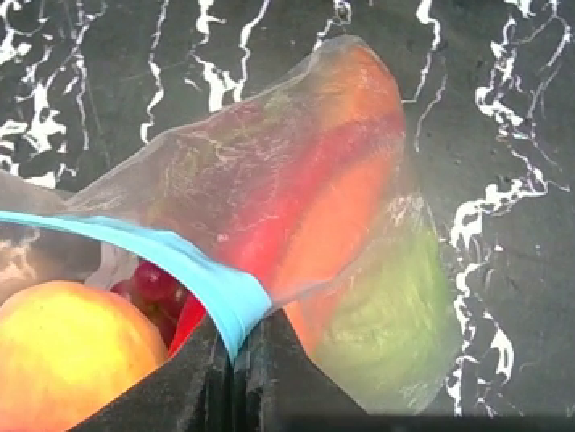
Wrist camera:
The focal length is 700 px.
What's the spatial distance between the spot at (567, 145) and the spot at (564, 162), in cm? Reply in plain English. Answer: The estimated distance from the spot at (564, 162) to the spot at (567, 145) is 1.0 centimeters.
What's the camera's distance to the spot at (504, 376), in cm? Reply in plain English. Answer: The distance between the lens and the spot at (504, 376) is 38.8 centimeters.
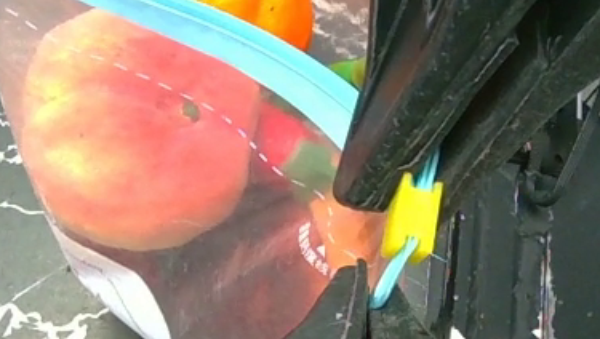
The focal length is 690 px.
What's the spatial distance between the spot at (514, 19) and the spot at (296, 296), in cm? Reply in plain English. Answer: The estimated distance from the spot at (296, 296) to the spot at (514, 19) is 10.5 centimeters.
What's the camera's distance to the spot at (514, 19), in cm? Reply in plain English. Answer: The distance between the lens and the spot at (514, 19) is 10.8 centimeters.
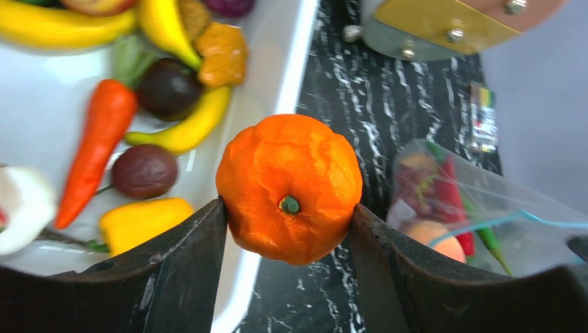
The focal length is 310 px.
What's the spatial distance between the spot at (185, 77) and the spot at (262, 181), in cm? Reply in plain English. Answer: The estimated distance from the spot at (262, 181) to the spot at (185, 77) is 22.1 centimeters.
What's the camera's distance to the spot at (311, 318), in cm? Reply in plain English. Answer: The distance between the lens and the spot at (311, 318) is 44.0 centimeters.
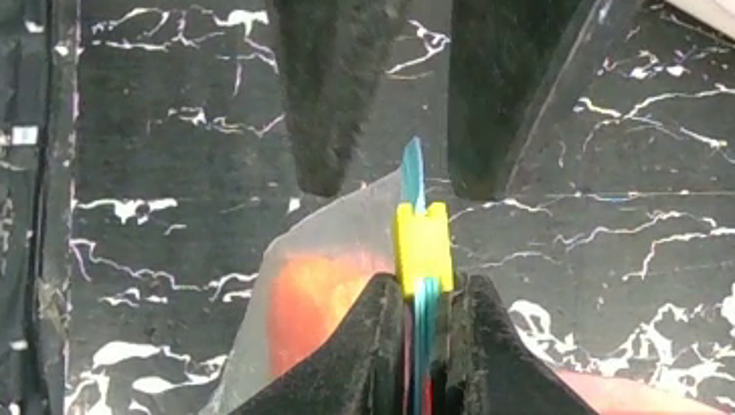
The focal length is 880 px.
What's the spatial distance between the spot at (337, 138) and the spot at (452, 333), in cm? Reply in plain English. Answer: The estimated distance from the spot at (452, 333) to the spot at (337, 138) is 3.2 centimeters.
What's the camera's distance to the spot at (169, 322), in cm? Reply in plain English. Answer: The distance between the lens and the spot at (169, 322) is 39.5 centimeters.
